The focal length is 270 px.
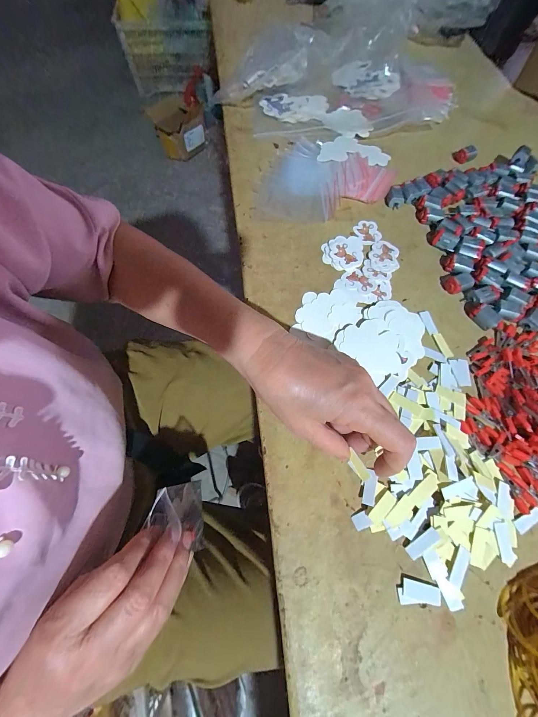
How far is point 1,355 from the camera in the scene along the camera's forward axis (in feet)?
0.694

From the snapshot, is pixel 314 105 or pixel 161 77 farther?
pixel 161 77

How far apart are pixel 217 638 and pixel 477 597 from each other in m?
0.240

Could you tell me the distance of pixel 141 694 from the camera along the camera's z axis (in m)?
0.388

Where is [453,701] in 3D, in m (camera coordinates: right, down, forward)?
(0.126, 0.231, 0.189)

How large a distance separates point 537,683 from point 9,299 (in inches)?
18.50

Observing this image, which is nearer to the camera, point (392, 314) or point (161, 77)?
point (392, 314)

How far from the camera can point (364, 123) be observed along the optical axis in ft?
1.383

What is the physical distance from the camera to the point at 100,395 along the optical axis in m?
0.292

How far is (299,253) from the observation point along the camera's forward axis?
0.330 m

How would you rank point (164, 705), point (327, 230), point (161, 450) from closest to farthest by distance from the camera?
point (327, 230) < point (161, 450) < point (164, 705)

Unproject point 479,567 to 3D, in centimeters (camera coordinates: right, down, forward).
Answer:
(16.5, 16.3, 21.5)

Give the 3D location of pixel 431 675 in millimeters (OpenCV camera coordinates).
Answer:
(113, 219, 195)

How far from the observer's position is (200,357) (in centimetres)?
39.3

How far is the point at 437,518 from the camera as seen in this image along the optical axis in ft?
0.728

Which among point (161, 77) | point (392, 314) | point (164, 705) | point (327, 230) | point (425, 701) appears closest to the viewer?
point (425, 701)

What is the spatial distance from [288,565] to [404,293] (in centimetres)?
29.5

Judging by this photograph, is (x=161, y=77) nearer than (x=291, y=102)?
No

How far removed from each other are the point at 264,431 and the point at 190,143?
1.767 metres

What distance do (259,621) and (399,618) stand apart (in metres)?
0.141

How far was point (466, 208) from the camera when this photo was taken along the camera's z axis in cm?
34.5

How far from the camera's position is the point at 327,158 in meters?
0.391

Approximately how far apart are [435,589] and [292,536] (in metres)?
0.113
